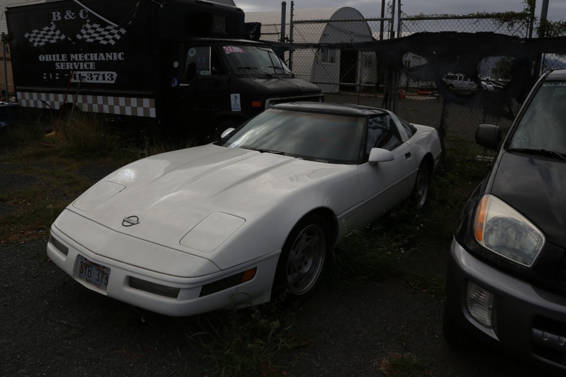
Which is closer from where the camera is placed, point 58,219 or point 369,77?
point 58,219

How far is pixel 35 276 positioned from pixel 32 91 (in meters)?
7.61

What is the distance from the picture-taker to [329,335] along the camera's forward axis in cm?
276

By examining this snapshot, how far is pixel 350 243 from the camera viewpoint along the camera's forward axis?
3.42 m

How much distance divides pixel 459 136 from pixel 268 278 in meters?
5.55

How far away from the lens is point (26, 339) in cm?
270

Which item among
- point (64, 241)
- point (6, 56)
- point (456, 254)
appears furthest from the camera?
point (6, 56)

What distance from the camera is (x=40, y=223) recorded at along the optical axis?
446 cm

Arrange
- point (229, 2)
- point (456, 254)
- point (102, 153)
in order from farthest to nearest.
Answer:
point (229, 2) > point (102, 153) > point (456, 254)

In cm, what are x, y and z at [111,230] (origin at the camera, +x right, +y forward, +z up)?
(-100, 277, -24)

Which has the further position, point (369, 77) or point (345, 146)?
point (369, 77)

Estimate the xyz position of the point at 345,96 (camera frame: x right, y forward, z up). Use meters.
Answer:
(2.14, 15.94, 3.15)

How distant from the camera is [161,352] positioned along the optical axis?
2.58 m

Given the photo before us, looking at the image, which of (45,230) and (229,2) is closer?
(45,230)

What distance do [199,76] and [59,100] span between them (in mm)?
3602

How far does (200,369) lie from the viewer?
244 centimetres

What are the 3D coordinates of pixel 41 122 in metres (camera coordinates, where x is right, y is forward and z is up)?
(-4.91, 9.64, 1.34)

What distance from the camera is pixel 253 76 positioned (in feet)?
23.0

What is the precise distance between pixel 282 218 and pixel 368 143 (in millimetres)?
1466

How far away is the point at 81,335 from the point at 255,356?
3.48ft

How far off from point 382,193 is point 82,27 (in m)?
6.91

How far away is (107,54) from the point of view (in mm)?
8057

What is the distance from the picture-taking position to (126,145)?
8.09 m
